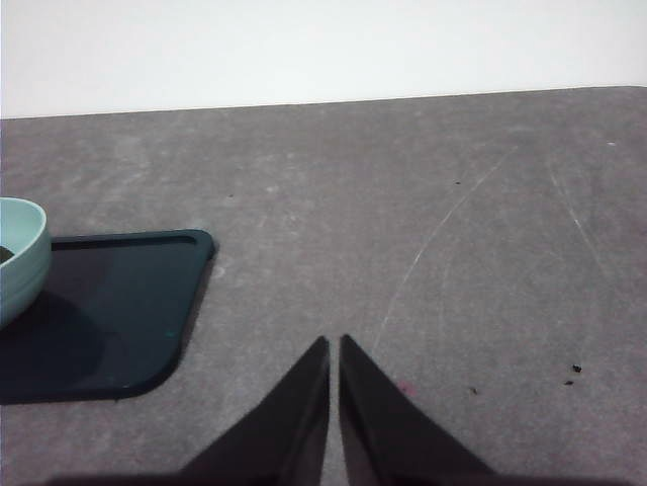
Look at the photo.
* **point (x=597, y=39) camera range:** 63.7 cm.
* **camera-to-point (x=96, y=89) distance:** 65.2 cm.
* **farther target (point (x=298, y=195), point (x=510, y=232)):** Point (x=298, y=195).
* **greater camera distance (point (x=400, y=140), point (x=628, y=415)):** Point (x=400, y=140).
